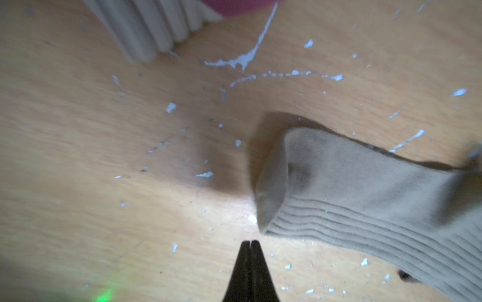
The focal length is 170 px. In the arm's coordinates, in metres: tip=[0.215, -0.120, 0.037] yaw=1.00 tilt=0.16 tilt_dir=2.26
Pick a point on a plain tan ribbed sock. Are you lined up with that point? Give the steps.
Plain tan ribbed sock: at (340, 194)
Going straight down, the gripper lands at: (242, 209)
Offset right in the picture ≈ 0.071 m
Offset up in the picture ≈ 0.011 m
Picture right, in the arm's axes = (cos(yaw), sin(yaw)) = (cos(1.00), sin(1.00)) = (0.540, 0.841)
Picture up, in the arm's axes = (-sin(yaw), cos(yaw)) = (-0.841, 0.540)
Move = offset right · picture right + offset up · picture up = 0.071 · (0.540, 0.841) + 0.011 · (-0.841, 0.540) = (0.029, 0.066) m
Goal = tip + move = (0.215, -0.120) + (0.029, 0.066) = (0.244, -0.054) m
Length of the move = √(0.029² + 0.066²) = 0.072 m
Lined up (within 0.02 m)? 0.072 ≥ 0.02, so no
